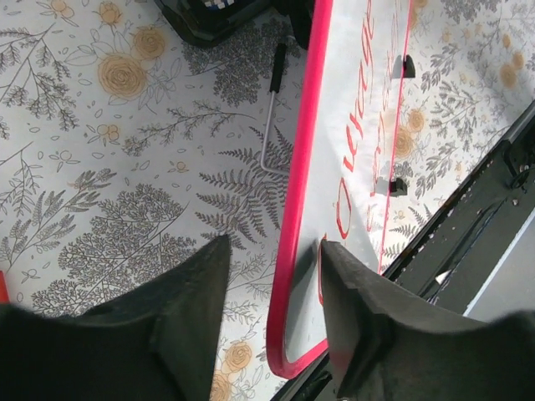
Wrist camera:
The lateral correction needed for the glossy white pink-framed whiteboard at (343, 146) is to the right.
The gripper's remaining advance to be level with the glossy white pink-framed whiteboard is 54 mm.
